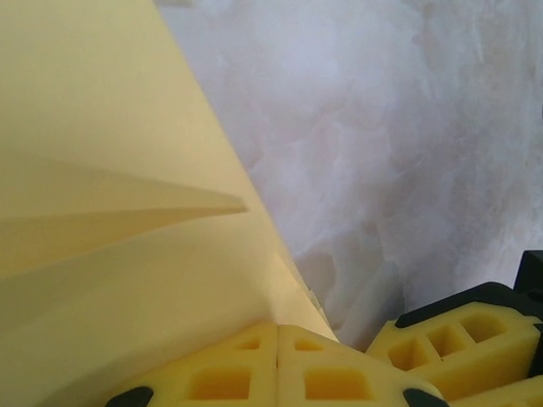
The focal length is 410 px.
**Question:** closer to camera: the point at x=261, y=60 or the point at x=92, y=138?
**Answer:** point at x=92, y=138

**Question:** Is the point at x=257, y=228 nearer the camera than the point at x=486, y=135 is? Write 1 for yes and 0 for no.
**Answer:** 1

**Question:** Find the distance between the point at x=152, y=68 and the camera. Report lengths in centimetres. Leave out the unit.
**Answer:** 7.2

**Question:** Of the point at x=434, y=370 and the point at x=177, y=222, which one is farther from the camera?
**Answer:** point at x=434, y=370

